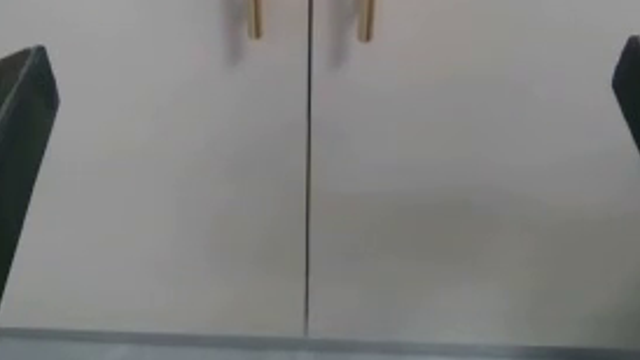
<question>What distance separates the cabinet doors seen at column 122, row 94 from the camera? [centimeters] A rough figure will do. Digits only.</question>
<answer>61</answer>
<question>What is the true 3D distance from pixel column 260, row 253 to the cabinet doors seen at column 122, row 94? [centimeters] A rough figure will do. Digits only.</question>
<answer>24</answer>
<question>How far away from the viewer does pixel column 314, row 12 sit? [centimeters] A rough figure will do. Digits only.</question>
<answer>56</answer>
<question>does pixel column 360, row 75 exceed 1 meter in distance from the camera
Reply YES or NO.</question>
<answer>NO</answer>
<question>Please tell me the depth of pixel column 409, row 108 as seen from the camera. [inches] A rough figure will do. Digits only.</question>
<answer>25</answer>
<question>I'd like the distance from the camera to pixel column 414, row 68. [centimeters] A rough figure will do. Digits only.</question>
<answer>60</answer>
